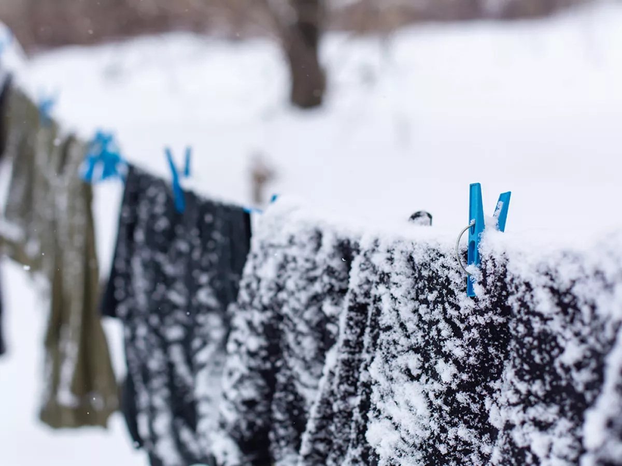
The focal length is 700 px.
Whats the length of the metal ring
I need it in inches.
1.3 inches

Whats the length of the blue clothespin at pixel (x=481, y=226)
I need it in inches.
2.8 inches

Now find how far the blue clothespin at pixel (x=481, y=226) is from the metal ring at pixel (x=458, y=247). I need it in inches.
0.9 inches

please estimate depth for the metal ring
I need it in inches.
18.6 inches

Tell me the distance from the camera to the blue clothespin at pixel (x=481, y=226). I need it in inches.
18.1 inches

